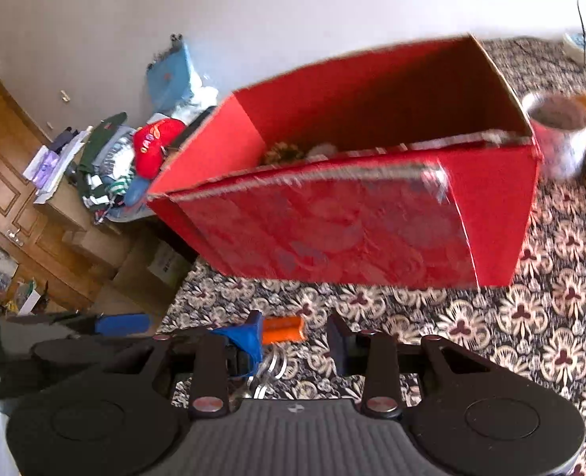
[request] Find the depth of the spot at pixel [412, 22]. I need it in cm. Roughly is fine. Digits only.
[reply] 48
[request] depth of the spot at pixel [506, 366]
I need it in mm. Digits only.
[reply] 148
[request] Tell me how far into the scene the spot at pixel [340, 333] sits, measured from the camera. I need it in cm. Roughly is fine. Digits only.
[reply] 10
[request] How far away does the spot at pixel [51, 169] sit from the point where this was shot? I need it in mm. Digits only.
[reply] 848
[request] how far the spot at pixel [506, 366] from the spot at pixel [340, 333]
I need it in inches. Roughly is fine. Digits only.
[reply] 6
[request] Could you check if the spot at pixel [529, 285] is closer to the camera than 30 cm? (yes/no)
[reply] yes
